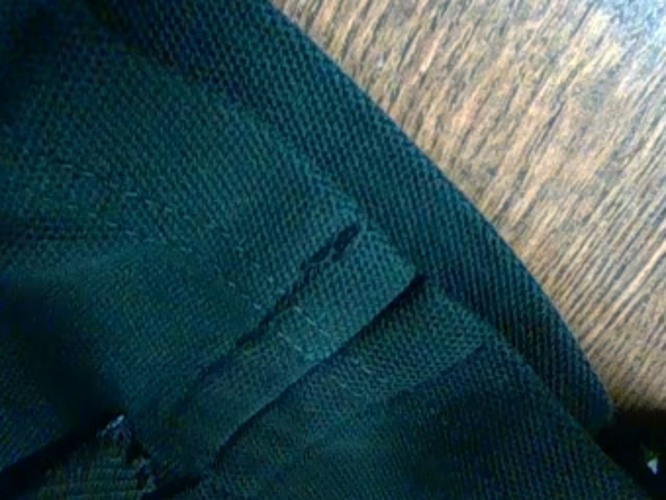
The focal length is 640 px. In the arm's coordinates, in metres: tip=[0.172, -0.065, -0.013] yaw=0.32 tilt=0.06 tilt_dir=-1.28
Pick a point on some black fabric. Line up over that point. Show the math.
Black fabric: pixel (116, 222)
Where the gripper would land: (394, 447)
Offset right in the image ≈ -0.032 m
Offset up in the image ≈ 0.040 m
Image right, in the arm's axes = (cos(yaw), sin(yaw)) = (cos(0.32), sin(0.32)) = (0.949, 0.315)
Image up, in the arm's axes = (-sin(yaw), cos(yaw)) = (-0.315, 0.949)
Move = offset right × image right + offset up × image up = -0.032 × (0.949, 0.315) + 0.040 × (-0.315, 0.949) = (-0.043, 0.028) m
Target = tip + move = (0.172, -0.065) + (-0.043, 0.028) = (0.129, -0.037) m
Distance to move = √((-0.043)² + 0.028²) = 0.051 m
Lined up before moving (within 0.02 m)? 0.051 ≥ 0.02, so no
